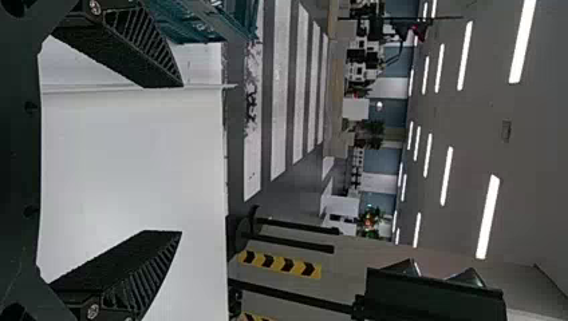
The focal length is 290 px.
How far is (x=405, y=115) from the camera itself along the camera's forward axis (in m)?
13.203

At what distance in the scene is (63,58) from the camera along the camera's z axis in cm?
36.5

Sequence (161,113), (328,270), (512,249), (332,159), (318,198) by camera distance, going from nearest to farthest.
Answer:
(161,113), (328,270), (512,249), (318,198), (332,159)

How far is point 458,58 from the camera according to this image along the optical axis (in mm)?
6082

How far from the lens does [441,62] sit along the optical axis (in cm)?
766.0

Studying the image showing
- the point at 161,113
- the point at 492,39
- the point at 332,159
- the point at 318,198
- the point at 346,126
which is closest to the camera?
the point at 161,113

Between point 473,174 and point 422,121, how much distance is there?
18.320ft

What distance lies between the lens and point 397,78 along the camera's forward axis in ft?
43.001

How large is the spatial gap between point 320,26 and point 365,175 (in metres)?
9.722

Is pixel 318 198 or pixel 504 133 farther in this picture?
pixel 318 198

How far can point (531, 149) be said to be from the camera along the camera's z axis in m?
2.979

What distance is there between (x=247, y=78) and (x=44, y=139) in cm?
234.0

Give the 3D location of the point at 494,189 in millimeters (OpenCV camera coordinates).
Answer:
(2682, 384, 3664)

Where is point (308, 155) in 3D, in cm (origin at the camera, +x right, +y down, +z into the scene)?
(46.0, -6.3, 544.5)

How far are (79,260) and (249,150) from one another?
2.407 meters

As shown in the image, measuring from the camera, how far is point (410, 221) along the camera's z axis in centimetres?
979.7

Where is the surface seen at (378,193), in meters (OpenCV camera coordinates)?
(4.470, 1.622, 13.772)

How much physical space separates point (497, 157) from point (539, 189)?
3.469ft

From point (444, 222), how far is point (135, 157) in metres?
6.614

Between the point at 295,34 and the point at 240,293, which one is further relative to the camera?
the point at 295,34

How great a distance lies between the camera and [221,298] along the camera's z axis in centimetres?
84.7

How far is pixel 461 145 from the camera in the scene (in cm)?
534.2

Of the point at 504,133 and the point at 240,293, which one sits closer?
the point at 240,293
